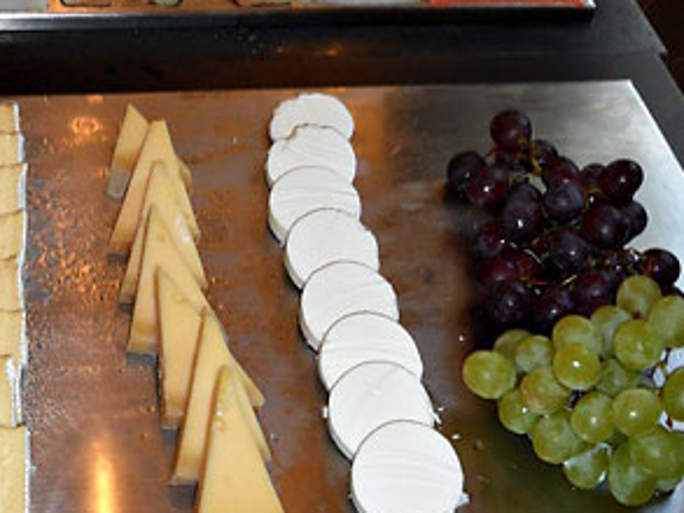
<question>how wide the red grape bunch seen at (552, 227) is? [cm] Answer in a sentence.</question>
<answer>A grasp on the red grape bunch seen at (552, 227) requires a jaw opening of about 10.7 cm.</answer>
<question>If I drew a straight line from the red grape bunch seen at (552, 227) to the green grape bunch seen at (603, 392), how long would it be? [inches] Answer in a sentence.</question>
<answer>Measured in 3D, the distance from the red grape bunch seen at (552, 227) to the green grape bunch seen at (603, 392) is 4.6 in.</answer>
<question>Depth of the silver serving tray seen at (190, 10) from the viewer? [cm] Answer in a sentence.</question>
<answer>The silver serving tray seen at (190, 10) sits 123.0 cm from the camera.</answer>
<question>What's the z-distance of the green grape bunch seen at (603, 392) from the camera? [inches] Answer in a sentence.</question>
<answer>From the lens, the green grape bunch seen at (603, 392) is about 38.7 in away.</answer>
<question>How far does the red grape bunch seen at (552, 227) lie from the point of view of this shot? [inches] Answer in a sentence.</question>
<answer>Looking through the camera, the red grape bunch seen at (552, 227) is about 42.3 in away.</answer>
